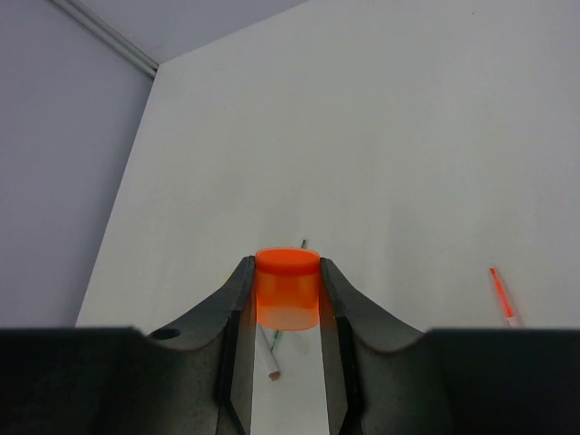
| the spot at pixel (426, 222) vs the spot at pixel (392, 397) nearer camera | the spot at pixel (392, 397) |
| the spot at pixel (210, 191) z distance from camera | 57.8 centimetres |
| the spot at pixel (49, 20) camera depth | 67.7 centimetres |
